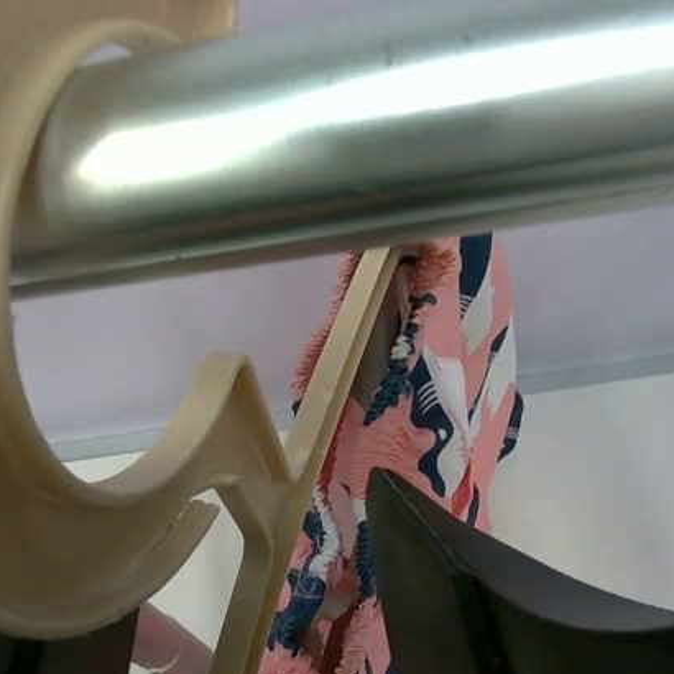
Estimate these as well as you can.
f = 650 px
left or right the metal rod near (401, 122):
right
